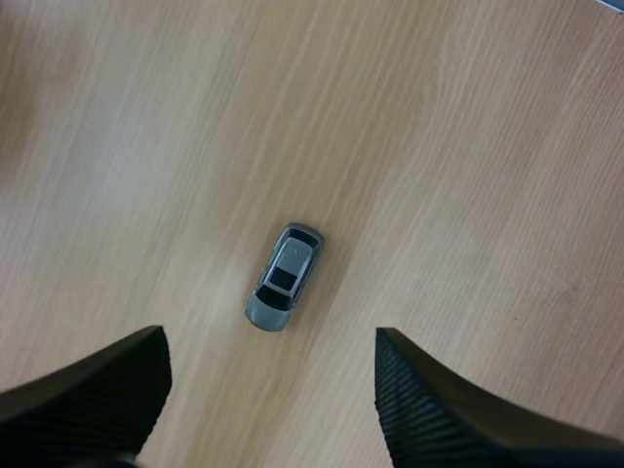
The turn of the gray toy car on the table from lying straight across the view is 64°.
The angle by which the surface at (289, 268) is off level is 5°.
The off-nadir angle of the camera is 7°.
